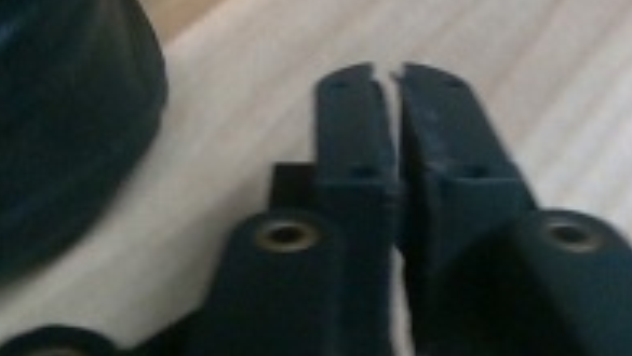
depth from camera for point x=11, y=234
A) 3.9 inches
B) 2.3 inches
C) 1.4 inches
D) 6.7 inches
A)
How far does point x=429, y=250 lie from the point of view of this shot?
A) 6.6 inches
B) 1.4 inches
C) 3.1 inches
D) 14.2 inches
C)
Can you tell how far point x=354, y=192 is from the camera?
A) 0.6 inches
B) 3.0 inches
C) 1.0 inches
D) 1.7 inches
B)
